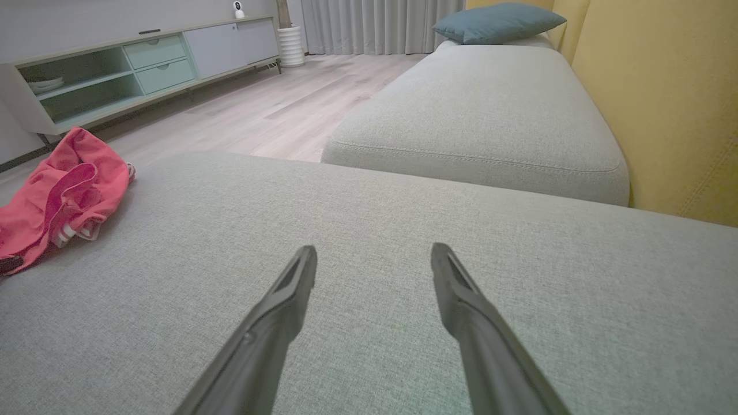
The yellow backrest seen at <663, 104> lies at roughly 0.41 m from the camera.
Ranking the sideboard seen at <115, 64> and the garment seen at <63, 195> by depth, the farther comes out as the sideboard.
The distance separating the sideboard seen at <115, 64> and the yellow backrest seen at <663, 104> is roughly 2.50 m.
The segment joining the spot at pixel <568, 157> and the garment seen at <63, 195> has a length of 0.65 m.
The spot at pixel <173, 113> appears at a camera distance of 2.03 m.
